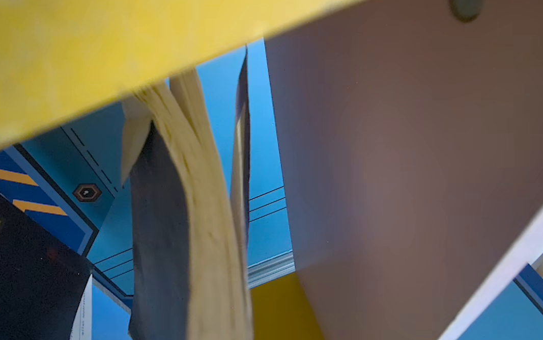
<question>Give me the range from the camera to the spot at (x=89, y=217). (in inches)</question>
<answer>22.8 in</answer>
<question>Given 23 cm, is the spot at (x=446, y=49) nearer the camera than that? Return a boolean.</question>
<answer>True</answer>
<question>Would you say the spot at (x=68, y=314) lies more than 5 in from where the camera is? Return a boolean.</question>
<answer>True</answer>
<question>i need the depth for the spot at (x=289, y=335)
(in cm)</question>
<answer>47.9 cm</answer>
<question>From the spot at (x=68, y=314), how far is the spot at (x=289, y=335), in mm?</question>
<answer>337 mm</answer>
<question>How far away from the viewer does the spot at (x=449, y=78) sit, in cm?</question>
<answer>9.8 cm</answer>
